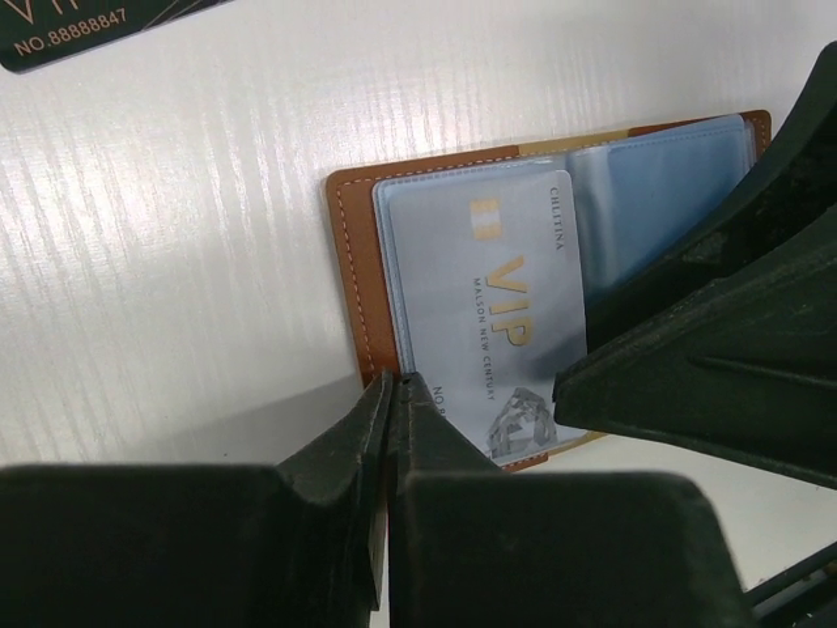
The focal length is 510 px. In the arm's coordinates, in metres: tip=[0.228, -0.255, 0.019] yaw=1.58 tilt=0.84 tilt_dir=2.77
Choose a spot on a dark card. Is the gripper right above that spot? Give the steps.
Dark card: at (42, 32)
Spot straight below the gripper: (392, 379)
Error right in the picture ≈ -0.082 m
Error up in the picture ≈ 0.087 m
Picture right, in the arm's axes = (cos(yaw), sin(yaw)) = (cos(1.58), sin(1.58)) = (-0.009, 1.000)
Picture up, in the arm's axes = (-sin(yaw), cos(yaw)) = (-1.000, -0.009)
Move = error right * picture right + error up * picture up = -0.082 * (-0.009, 1.000) + 0.087 * (-1.000, -0.009) = (-0.086, -0.083) m
New position = tip + move = (0.228, -0.255) + (-0.086, -0.083) = (0.142, -0.338) m
Distance to move = sqrt((-0.086)^2 + (-0.083)^2) = 0.120 m
Lined up (within 0.02 m)? 0.120 >= 0.02, so no
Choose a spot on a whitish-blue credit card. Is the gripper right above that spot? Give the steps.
Whitish-blue credit card: at (480, 242)
Spot straight below the gripper: (392, 379)
Error right in the picture ≈ 0.024 m
Error up in the picture ≈ 0.041 m
Picture right, in the arm's axes = (cos(yaw), sin(yaw)) = (cos(1.58), sin(1.58)) = (-0.009, 1.000)
Picture up, in the arm's axes = (-sin(yaw), cos(yaw)) = (-1.000, -0.009)
Move = error right * picture right + error up * picture up = 0.024 * (-0.009, 1.000) + 0.041 * (-1.000, -0.009) = (-0.041, 0.024) m
New position = tip + move = (0.228, -0.255) + (-0.041, 0.024) = (0.187, -0.231) m
Distance to move = sqrt((-0.041)^2 + 0.024^2) = 0.048 m
Lined up (within 0.02 m)? 0.048 >= 0.02, so no
